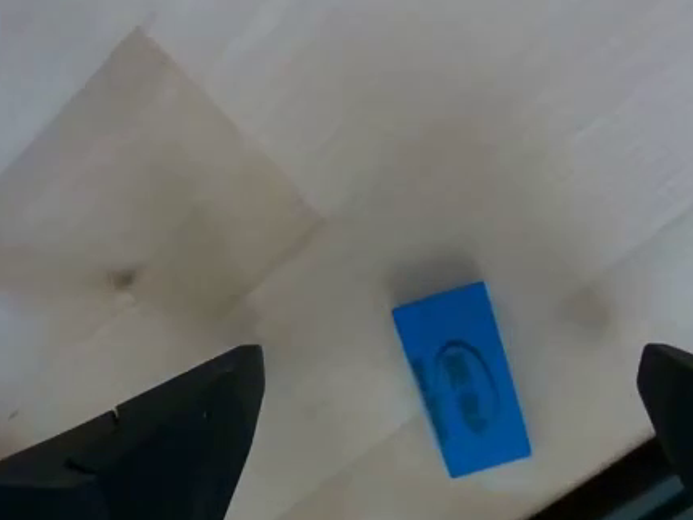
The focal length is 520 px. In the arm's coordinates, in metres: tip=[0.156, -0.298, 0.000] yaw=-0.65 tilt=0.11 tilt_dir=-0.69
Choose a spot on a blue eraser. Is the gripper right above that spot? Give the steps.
Blue eraser: pixel (446, 324)
Where the gripper would land: (438, 350)
Gap right in the image ≈ 0.002 m
Gap up in the image ≈ 0.006 m
Image right, in the arm's axes = (cos(yaw), sin(yaw)) = (cos(-0.65), sin(-0.65)) = (0.796, -0.605)
Image up, in the arm's axes = (-sin(yaw), cos(yaw)) = (0.605, 0.796)
Move = gap right × image right + gap up × image up = 0.002 × (0.796, -0.605) + 0.006 × (0.605, 0.796) = (0.005, 0.004) m
New position = tip + move = (0.156, -0.298) + (0.005, 0.004) = (0.161, -0.294) m
Distance to move = √(0.005² + 0.004²) = 0.006 m
Lined up (within 0.02 m)? 0.006 < 0.02, so yes
